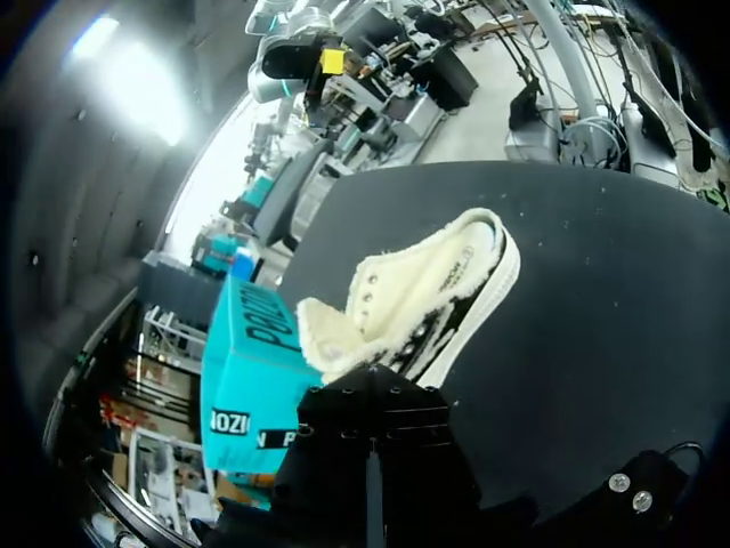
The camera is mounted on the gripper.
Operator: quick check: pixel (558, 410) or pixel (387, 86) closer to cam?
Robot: pixel (558, 410)
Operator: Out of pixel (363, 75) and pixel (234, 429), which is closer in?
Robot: pixel (234, 429)
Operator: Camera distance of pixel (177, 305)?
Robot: approx. 1.37 metres
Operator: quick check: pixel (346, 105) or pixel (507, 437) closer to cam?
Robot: pixel (507, 437)
